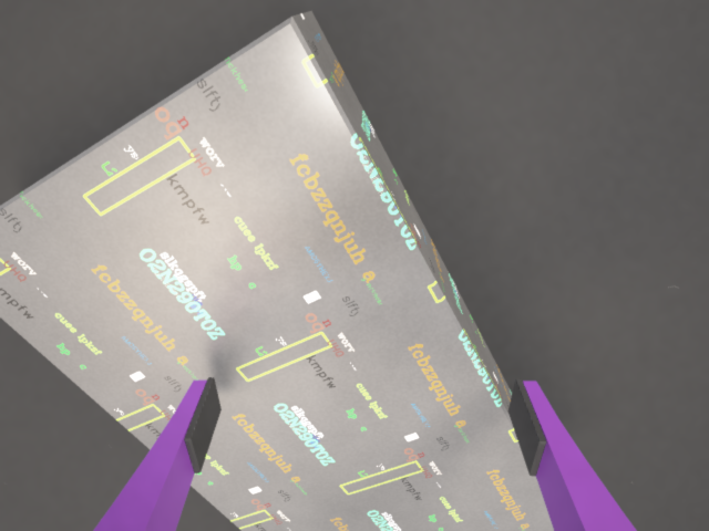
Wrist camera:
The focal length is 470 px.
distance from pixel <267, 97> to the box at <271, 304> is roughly 47 millimeters
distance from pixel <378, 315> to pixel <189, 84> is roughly 64 millimeters
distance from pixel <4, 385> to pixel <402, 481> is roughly 150 millimeters
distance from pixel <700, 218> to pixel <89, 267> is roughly 162 millimeters
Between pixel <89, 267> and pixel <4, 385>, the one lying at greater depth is pixel <4, 385>.
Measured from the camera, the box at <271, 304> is 111 millimeters away.
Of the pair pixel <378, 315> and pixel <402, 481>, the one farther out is pixel <402, 481>.
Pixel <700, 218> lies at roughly 133 millimeters from the camera.
